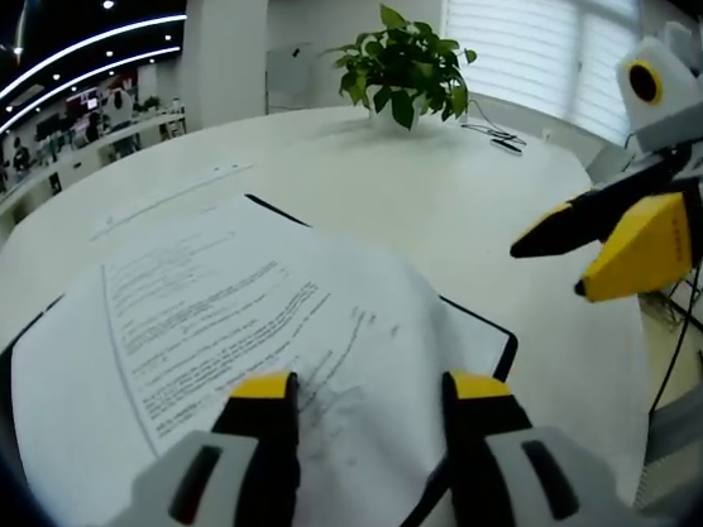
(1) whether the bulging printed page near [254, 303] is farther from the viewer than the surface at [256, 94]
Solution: No
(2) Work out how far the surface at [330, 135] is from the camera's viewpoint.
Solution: 57.7 cm
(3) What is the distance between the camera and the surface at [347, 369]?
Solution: 13.0 cm
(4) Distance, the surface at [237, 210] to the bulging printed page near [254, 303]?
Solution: 14.3 cm
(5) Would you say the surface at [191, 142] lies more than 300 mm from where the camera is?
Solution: Yes
